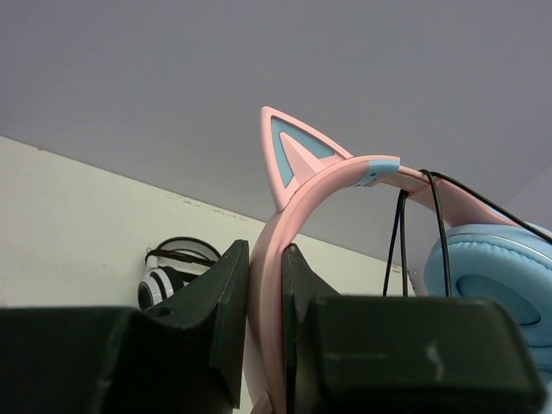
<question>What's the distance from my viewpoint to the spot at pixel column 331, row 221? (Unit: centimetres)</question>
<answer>around 87.8 centimetres</answer>
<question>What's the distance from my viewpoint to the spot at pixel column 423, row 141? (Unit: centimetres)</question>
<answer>around 72.2 centimetres</answer>
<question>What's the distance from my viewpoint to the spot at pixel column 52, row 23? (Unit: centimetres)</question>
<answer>around 55.3 centimetres</answer>
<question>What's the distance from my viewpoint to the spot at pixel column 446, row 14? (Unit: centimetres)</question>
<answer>around 55.9 centimetres</answer>
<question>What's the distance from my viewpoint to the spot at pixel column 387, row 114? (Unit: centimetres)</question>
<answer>around 67.9 centimetres</answer>
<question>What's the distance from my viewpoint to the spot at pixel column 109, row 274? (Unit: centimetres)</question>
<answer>around 60.0 centimetres</answer>
